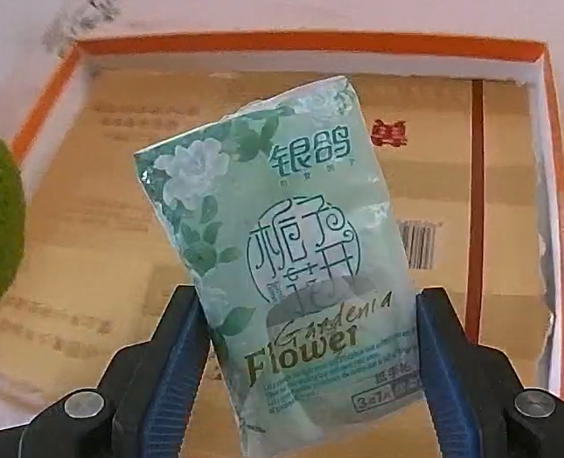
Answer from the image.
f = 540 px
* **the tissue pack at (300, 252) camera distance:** 4 in
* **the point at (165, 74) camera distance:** 13 in
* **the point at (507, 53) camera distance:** 10 in
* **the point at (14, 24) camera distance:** 16 in
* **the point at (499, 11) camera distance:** 13 in
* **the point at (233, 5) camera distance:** 15 in
